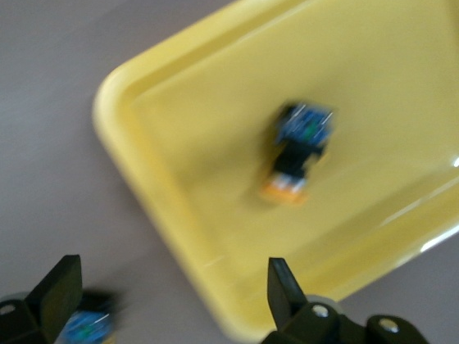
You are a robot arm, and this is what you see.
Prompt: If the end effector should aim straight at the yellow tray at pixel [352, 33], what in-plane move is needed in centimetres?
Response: right by 14.0 cm, up by 14.4 cm

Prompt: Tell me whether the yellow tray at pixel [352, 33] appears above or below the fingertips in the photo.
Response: above

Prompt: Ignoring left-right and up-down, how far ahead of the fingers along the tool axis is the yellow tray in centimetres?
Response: approximately 11.5 cm

